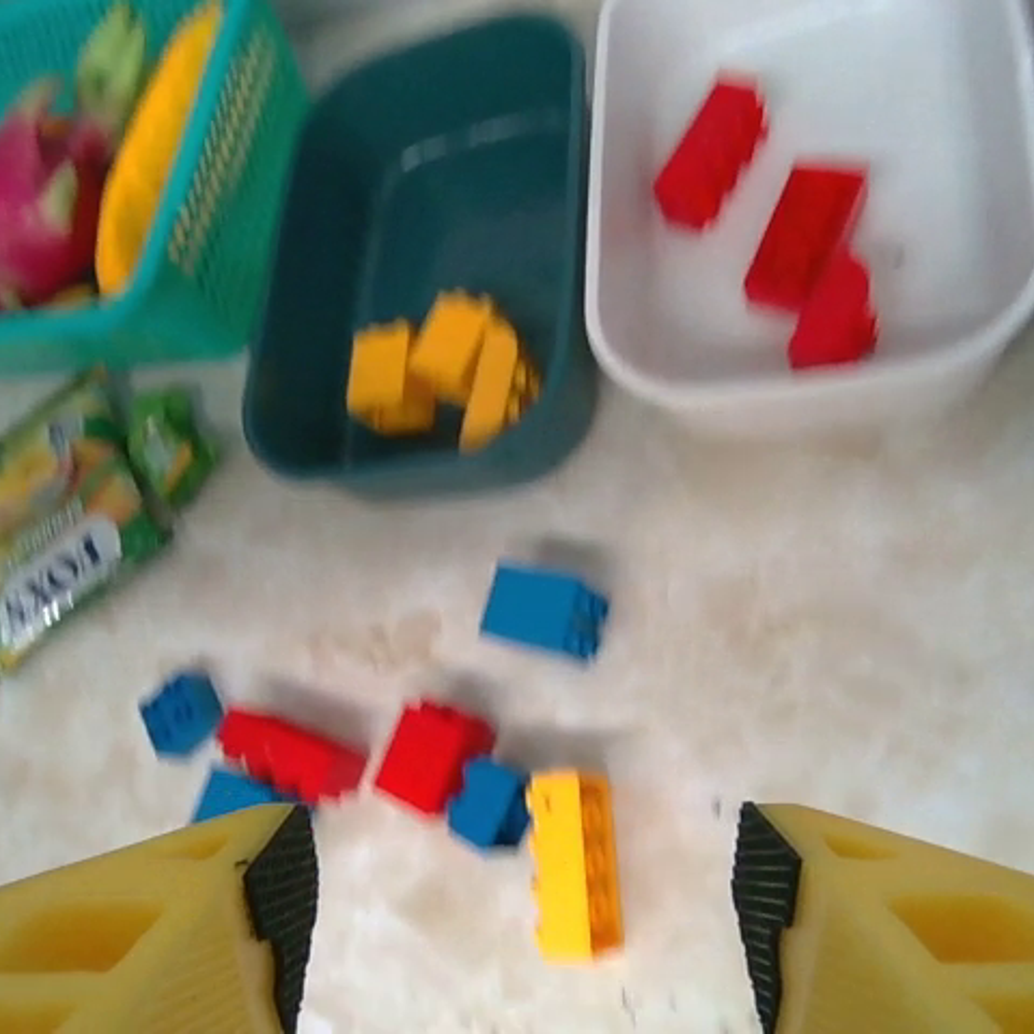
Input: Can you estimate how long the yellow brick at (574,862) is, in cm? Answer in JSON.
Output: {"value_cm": 6.5}
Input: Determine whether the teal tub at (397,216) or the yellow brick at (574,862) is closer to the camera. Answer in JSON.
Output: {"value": "yellow brick"}
